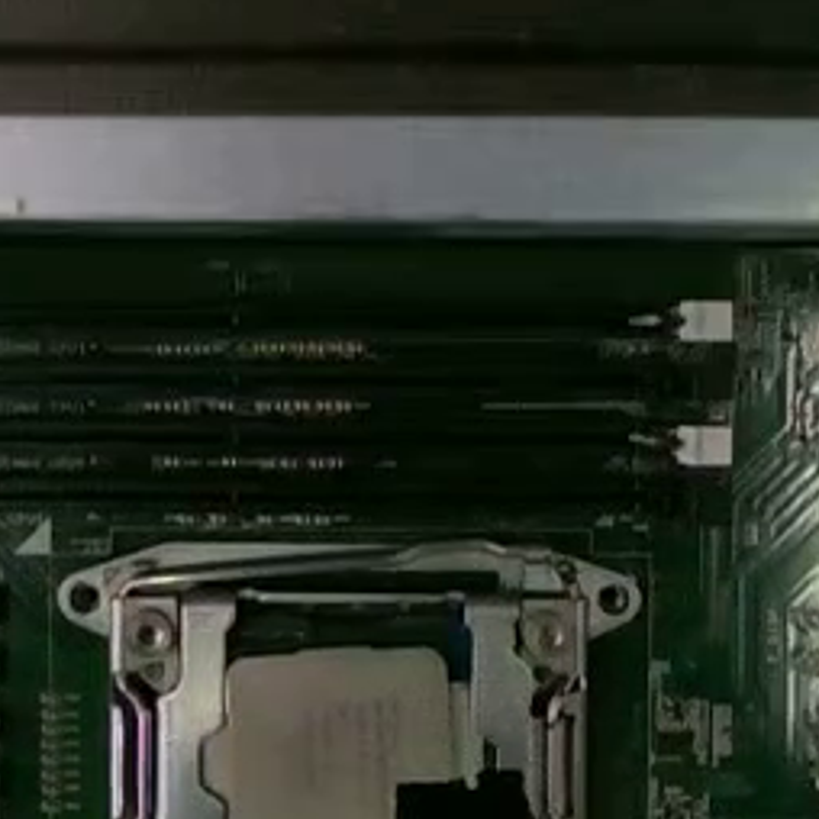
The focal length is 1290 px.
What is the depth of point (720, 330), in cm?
21.1
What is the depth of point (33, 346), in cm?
22.5
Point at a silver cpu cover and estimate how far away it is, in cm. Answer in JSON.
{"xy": [291, 678], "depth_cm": 21.9}
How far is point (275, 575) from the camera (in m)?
0.225
